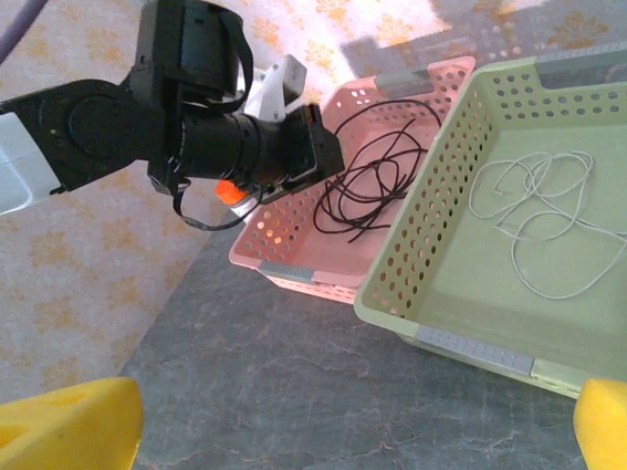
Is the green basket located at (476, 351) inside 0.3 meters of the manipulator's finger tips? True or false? true
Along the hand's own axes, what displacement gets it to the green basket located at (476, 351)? right by 0.073 meters / down by 0.109 meters / forward by 0.142 meters
